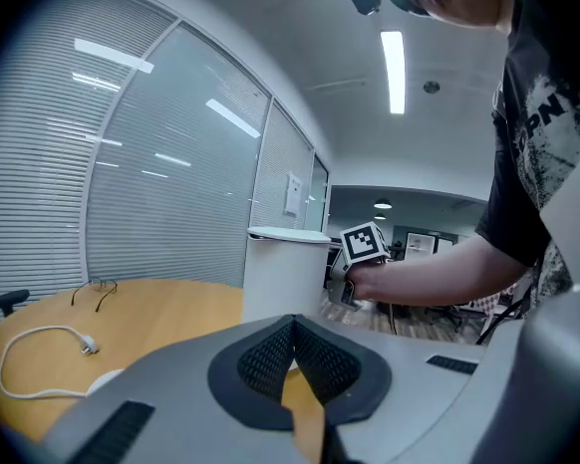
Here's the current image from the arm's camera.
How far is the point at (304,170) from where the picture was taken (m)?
2.042 m.
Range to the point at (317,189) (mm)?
2669 mm.
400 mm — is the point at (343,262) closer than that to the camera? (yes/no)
Yes.
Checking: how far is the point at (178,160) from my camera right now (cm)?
72.5 cm.
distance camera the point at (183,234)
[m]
0.813 m.
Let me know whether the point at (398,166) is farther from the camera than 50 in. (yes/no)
Yes.
